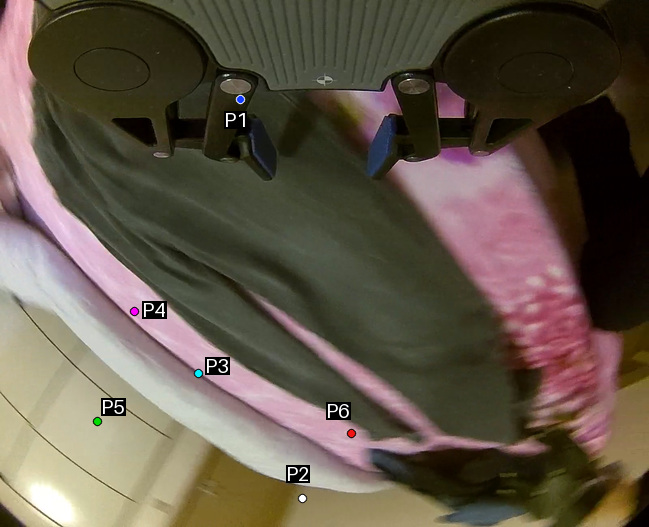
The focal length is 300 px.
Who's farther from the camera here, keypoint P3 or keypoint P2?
Keypoint P2
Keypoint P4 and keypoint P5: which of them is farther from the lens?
Keypoint P5
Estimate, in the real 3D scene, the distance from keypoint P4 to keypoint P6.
61.1 cm
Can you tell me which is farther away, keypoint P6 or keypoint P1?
Keypoint P6
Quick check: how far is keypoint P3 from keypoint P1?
79.9 cm
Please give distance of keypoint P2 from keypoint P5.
163.8 cm
